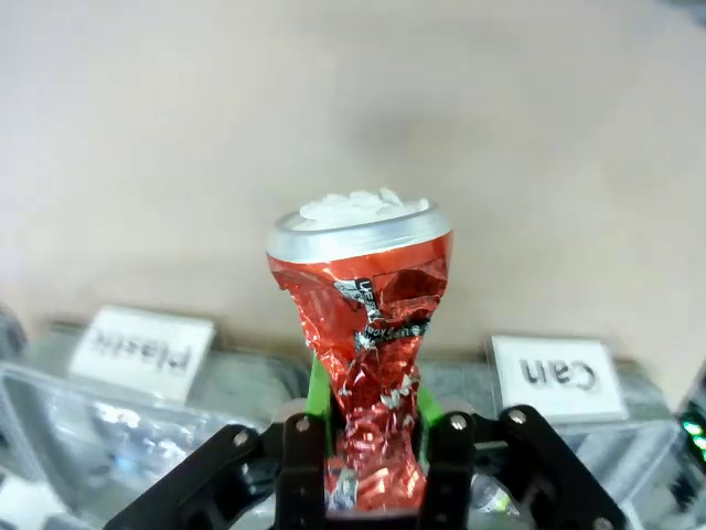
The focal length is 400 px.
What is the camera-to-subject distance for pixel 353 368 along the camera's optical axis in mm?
105

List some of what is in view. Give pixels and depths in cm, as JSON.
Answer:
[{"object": "crushed red can", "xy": [368, 364], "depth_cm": 10.4}]

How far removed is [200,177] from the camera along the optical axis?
259 mm

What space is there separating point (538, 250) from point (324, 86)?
18.9cm

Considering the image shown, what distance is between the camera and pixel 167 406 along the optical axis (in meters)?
0.243

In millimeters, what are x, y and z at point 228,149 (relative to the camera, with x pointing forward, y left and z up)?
(250, 82, 81)

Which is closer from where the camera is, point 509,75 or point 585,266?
point 509,75

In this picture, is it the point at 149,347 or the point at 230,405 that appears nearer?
the point at 230,405

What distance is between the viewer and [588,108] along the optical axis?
0.746 ft

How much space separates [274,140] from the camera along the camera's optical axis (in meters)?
0.247

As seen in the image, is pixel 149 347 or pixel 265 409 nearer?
pixel 265 409

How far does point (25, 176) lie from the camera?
10.10 inches

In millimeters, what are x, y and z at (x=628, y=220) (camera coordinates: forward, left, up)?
(260, -215, 40)

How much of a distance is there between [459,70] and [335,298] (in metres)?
0.196

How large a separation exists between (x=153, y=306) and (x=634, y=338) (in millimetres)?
433

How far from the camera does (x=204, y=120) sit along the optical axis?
24.1 cm

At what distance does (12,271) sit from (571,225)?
50.6 centimetres

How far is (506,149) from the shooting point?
24.4 cm
